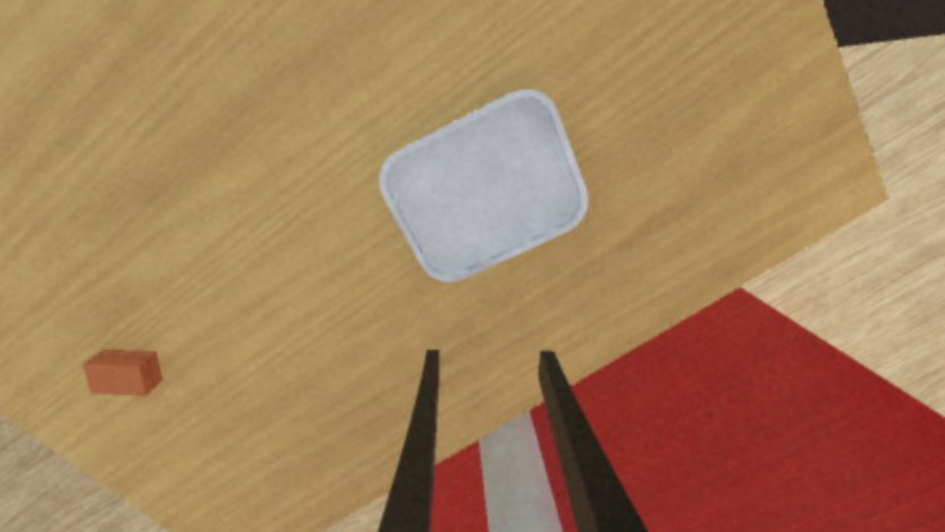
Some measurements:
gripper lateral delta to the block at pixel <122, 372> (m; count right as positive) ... -0.281
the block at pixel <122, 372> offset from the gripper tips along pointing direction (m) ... 0.141
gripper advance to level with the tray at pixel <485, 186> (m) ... 0.176
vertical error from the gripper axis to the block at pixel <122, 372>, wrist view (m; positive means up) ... -0.113
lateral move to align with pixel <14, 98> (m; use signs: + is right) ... -0.311
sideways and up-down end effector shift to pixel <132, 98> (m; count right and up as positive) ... -0.233, 0.090
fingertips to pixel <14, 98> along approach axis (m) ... 0.171
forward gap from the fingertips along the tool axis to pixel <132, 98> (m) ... 0.174
